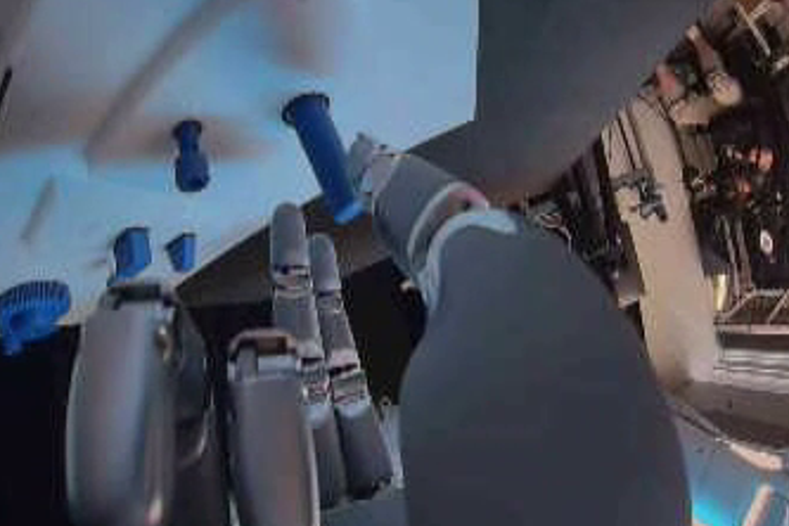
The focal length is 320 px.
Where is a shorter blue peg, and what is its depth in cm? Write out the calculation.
Pixel: (193, 152)
Endpoints: (191, 119), (191, 193)
Size in pixels = 193 - 119 = 74 px
True size ≈ 2.3 cm
Distance from the camera = focal length × true size / size in pixels = 320 × 2.3 / 74 = 9.9 cm
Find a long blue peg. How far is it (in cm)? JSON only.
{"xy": [325, 152], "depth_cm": 11.6}
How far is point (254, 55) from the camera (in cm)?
8.7
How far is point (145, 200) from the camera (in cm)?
12.1
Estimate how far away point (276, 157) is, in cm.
15.1
